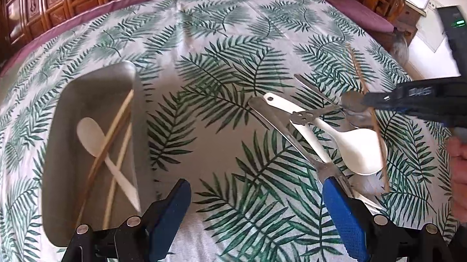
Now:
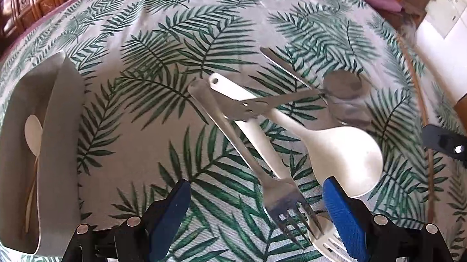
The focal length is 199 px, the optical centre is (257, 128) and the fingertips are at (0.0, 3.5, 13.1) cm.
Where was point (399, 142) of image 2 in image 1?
[396, 141]
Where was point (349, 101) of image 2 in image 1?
[360, 113]
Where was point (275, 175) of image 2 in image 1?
[324, 161]
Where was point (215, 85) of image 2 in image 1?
[271, 101]
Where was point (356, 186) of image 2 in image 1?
[372, 167]
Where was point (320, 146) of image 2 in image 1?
[345, 142]
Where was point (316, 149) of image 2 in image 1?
[343, 145]
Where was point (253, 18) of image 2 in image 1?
[282, 49]
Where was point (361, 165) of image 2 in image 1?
[373, 155]
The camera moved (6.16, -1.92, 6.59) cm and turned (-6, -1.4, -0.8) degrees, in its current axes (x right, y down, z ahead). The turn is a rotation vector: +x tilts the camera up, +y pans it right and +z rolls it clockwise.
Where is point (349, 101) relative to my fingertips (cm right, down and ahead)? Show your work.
Same point in image 1: (360, 113)
Lens distortion: too large to triangulate
Estimated depth ≈ 19.8 cm
Right of the camera ≈ 10.0 cm
Down from the camera ≈ -3.0 cm
Offset = (right, down, depth) - fingertips = (10.0, -3.0, 19.8) - (0.0, 3.5, 13.1) = (10.0, -6.5, 6.7) cm
Between the fingers? no
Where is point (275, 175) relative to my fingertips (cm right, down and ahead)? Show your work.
Same point in image 1: (324, 161)
Lens distortion: too large to triangulate
Estimated depth ≈ 14.2 cm
Right of the camera ≈ 1.4 cm
Down from the camera ≈ 3.5 cm
Offset = (right, down, depth) - fingertips = (1.4, 3.5, 14.2) - (0.0, 3.5, 13.1) = (1.4, 0.0, 1.1) cm
Between the fingers? maybe
